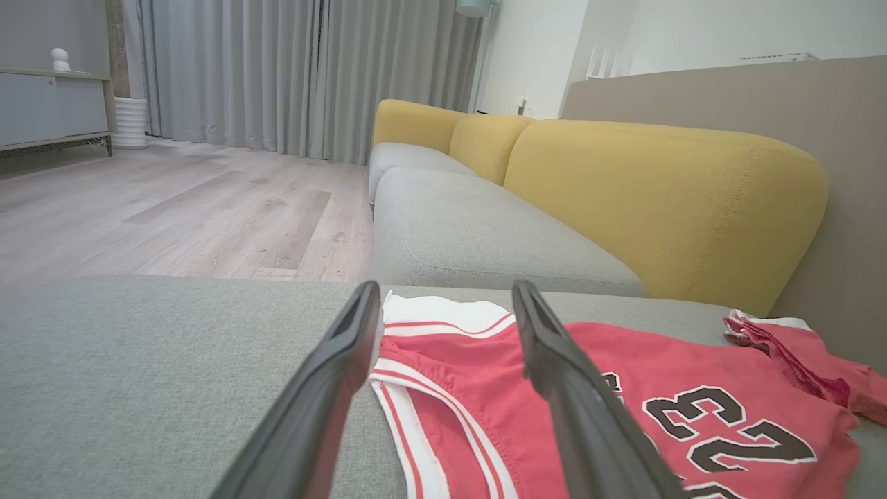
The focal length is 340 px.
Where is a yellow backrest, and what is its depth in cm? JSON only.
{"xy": [697, 202], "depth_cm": 70.2}
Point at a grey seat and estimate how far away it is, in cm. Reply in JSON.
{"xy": [463, 236], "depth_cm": 70.7}
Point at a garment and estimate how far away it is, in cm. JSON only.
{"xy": [750, 439], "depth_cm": 23.6}
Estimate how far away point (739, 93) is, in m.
0.925
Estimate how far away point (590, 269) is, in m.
0.713
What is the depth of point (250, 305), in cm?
32.8
